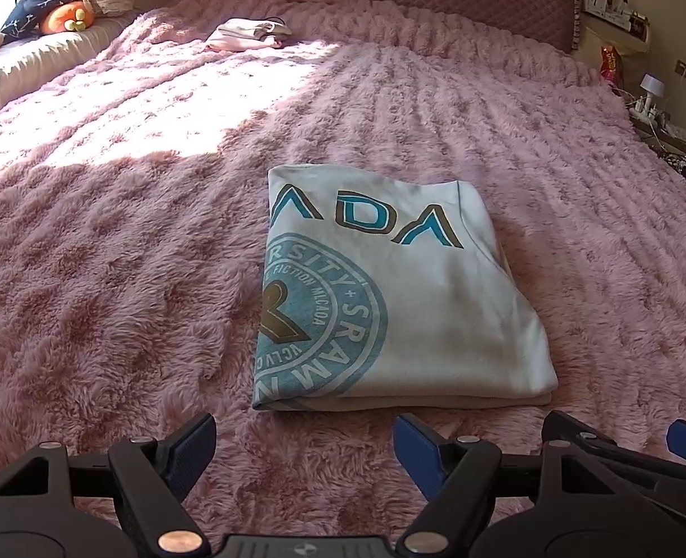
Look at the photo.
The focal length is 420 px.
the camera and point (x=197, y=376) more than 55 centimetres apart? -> No
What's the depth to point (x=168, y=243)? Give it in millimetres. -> 440 millimetres
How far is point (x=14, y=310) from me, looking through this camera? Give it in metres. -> 0.333 metres
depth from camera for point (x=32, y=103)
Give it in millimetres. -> 837 millimetres
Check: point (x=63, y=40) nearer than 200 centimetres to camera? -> Yes
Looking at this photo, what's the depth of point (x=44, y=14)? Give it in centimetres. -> 114.1 centimetres
